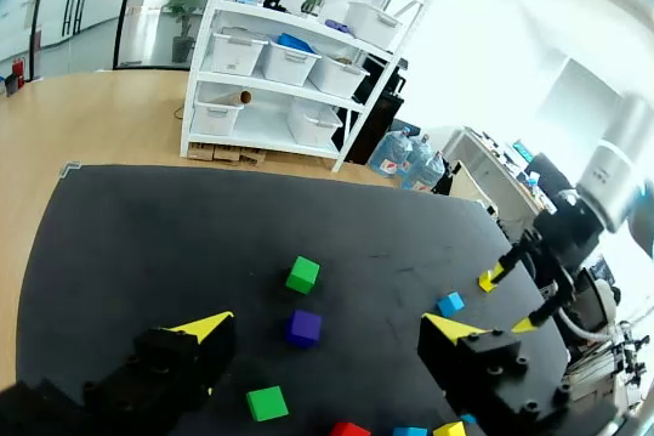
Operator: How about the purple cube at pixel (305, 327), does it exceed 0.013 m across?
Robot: yes
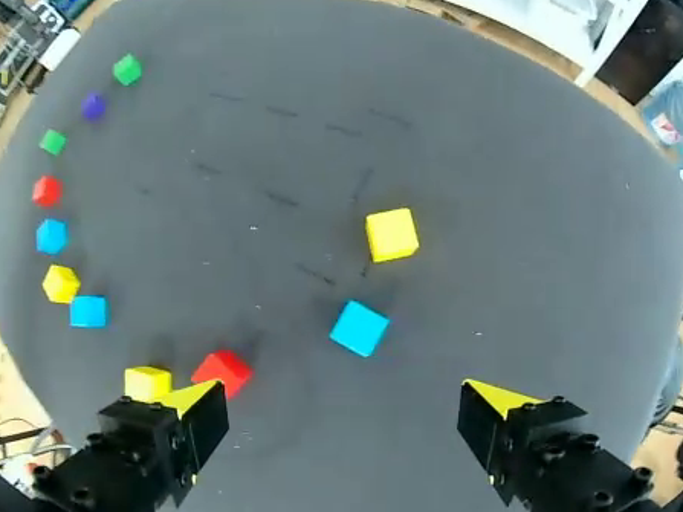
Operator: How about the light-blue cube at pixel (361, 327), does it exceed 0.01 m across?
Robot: yes
